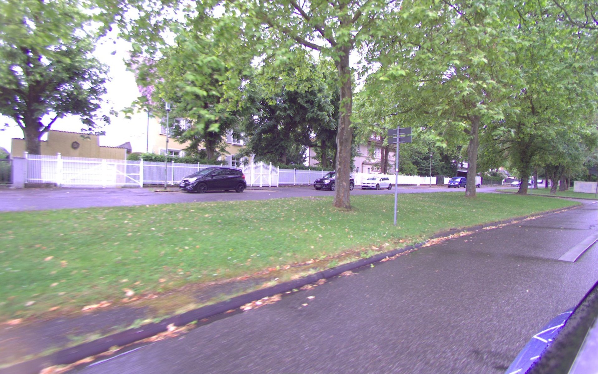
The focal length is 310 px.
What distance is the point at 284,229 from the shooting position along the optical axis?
742 centimetres

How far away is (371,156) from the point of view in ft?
174

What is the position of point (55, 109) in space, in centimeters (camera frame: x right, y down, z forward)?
(-1231, -367, 1587)

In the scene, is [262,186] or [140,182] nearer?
[140,182]

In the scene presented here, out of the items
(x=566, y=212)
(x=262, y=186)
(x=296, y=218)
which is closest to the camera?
(x=296, y=218)

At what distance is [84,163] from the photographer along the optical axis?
71.8 feet

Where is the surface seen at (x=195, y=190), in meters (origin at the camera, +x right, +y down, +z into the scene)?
(-6.10, 0.41, 18.89)

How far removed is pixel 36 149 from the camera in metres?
16.8

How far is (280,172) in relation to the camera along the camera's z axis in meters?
28.8

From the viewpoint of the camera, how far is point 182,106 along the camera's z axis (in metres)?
6.94

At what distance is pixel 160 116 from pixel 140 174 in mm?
14313

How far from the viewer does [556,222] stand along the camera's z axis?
43.4 ft

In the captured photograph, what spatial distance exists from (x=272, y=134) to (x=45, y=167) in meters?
19.5

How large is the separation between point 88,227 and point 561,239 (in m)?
12.0

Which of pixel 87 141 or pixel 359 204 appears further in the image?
pixel 87 141

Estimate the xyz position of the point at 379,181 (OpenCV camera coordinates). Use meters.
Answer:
(8.65, -0.17, 31.49)

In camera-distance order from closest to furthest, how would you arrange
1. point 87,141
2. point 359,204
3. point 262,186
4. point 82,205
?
point 82,205 < point 359,204 < point 87,141 < point 262,186

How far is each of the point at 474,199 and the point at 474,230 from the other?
1004 centimetres

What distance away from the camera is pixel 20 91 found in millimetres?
16380

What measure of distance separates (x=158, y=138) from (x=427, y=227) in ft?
89.5

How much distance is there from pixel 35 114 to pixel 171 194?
788 cm

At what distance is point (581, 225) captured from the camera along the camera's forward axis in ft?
39.2

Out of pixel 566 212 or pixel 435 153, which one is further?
pixel 435 153
